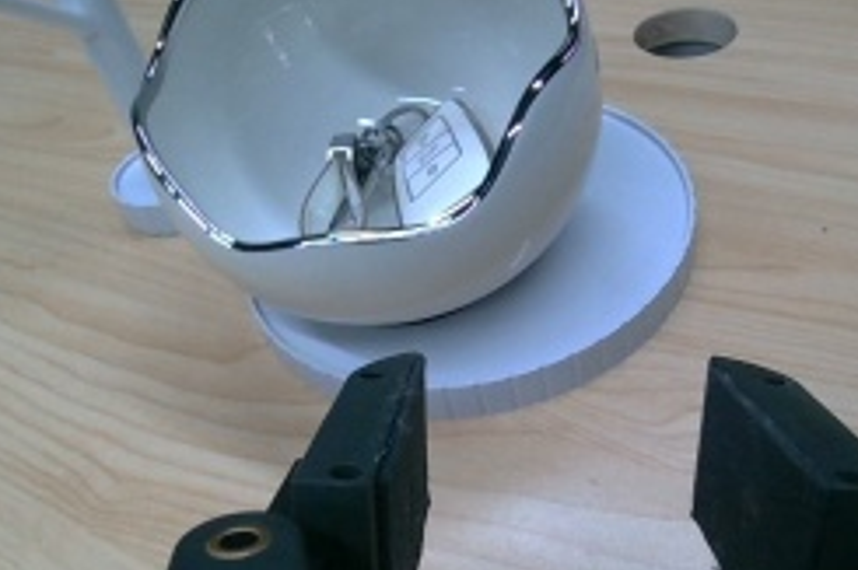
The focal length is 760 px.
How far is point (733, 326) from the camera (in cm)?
24.9
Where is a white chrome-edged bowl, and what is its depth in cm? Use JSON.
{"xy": [295, 50], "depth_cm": 26.7}
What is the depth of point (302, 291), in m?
0.209
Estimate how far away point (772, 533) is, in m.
0.084
